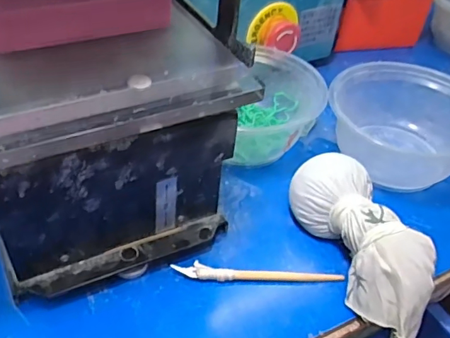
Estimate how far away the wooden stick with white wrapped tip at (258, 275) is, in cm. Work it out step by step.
Edge pixels: (170, 265), (338, 281)
True size ≈ 12.0 cm
Size in the image = √((338 - 170)² + (281 - 265)²) = 169 px
Focal length ≈ 490 px
Depth = focal length · true size / size in the image = 490 · 12.0 / 169 = 34.8 cm
